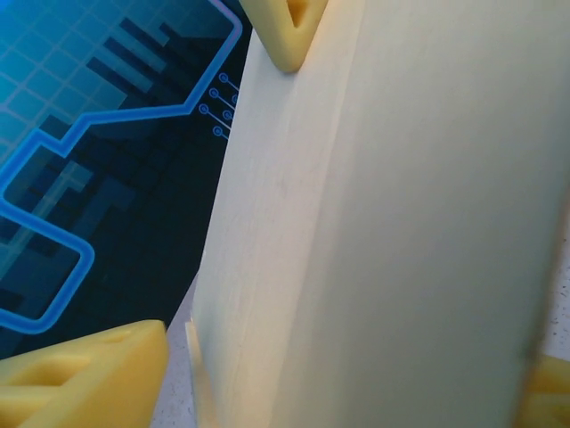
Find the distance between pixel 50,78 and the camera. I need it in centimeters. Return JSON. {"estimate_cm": 47.7}
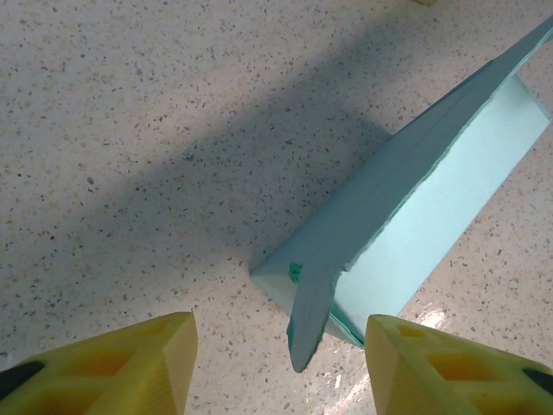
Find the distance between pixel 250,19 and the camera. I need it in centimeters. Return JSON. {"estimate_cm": 26.6}
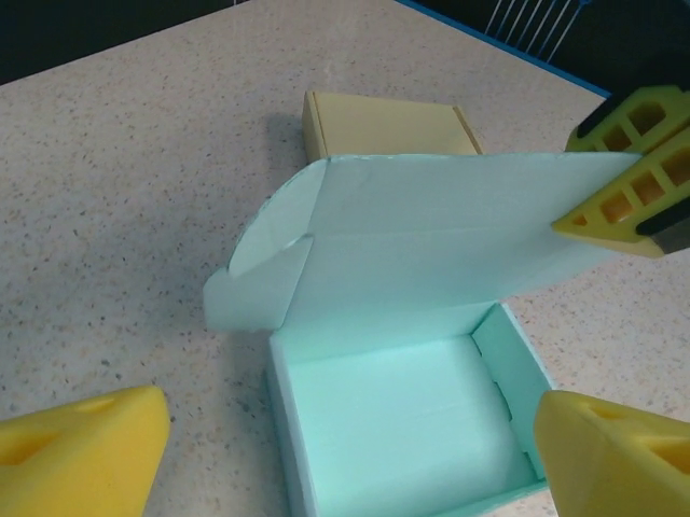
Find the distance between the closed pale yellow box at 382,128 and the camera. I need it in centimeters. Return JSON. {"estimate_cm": 36.5}
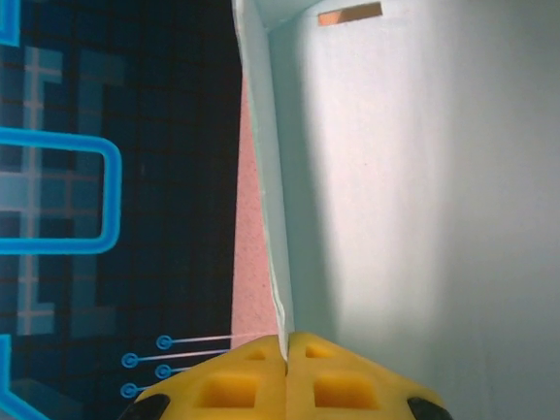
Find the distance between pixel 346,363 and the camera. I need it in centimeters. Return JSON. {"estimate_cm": 7.5}
